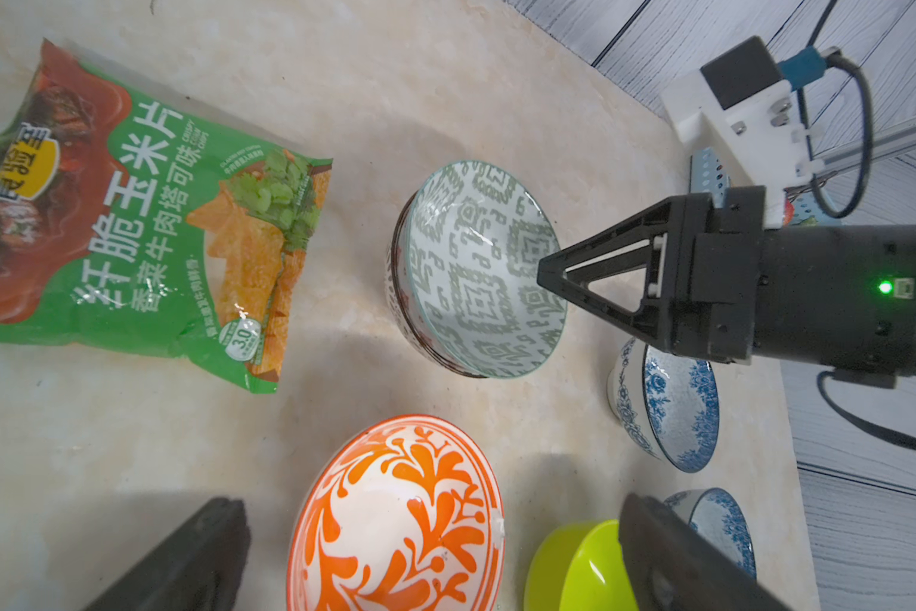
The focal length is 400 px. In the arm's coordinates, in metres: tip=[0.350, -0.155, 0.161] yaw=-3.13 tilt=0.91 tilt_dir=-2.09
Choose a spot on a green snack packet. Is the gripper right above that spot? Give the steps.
Green snack packet: pixel (99, 224)
Spot straight below the gripper: (267, 445)
Gap right in the image ≈ -0.083 m
Gap up in the image ≈ 0.086 m
Image right, in the arm's axes = (cos(yaw), sin(yaw)) = (cos(-3.13), sin(-3.13)) = (-1.000, -0.012)
Image up, in the arm's axes = (-sin(yaw), cos(yaw)) = (0.012, -1.000)
Move = gap right × image right + gap up × image up = -0.083 × (-1.000, -0.012) + 0.086 × (0.012, -1.000) = (0.084, -0.085) m
Goal = tip + move = (0.350, -0.155) + (0.084, -0.085) = (0.434, -0.240) m
Length of the move = √(0.084² + (-0.085)²) = 0.120 m
Lined up (within 0.02 m)? 0.120 ≥ 0.02, so no
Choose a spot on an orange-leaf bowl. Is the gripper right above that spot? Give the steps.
Orange-leaf bowl: pixel (391, 522)
Spot straight below the gripper: (267, 445)
Gap right in the image ≈ 0.069 m
Gap up in the image ≈ -0.040 m
Image right, in the arm's axes = (cos(yaw), sin(yaw)) = (cos(-3.13), sin(-3.13)) = (-1.000, -0.012)
Image up, in the arm's axes = (-sin(yaw), cos(yaw)) = (0.012, -1.000)
Move = gap right × image right + gap up × image up = 0.069 × (-1.000, -0.012) + (-0.040) × (0.012, -1.000) = (-0.069, 0.039) m
Goal = tip + move = (0.350, -0.155) + (-0.069, 0.039) = (0.281, -0.116) m
Length of the move = √((-0.069)² + 0.039²) = 0.079 m
Lined up (within 0.02 m)? 0.079 ≥ 0.02, so no
